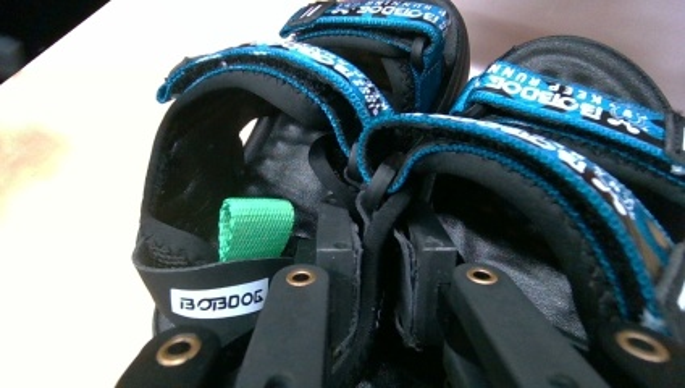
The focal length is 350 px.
**Question:** What distance separates pixel <36, 97> from the camera? (in cm) Just the number.
**Answer:** 32.8

**Question:** Between pixel <65, 101> and pixel <643, 41>, which is at greater depth?
**Answer:** pixel <65, 101>

**Question:** Give me the depth of pixel <49, 309>. (in cm) Just the number.
**Answer:** 21.7

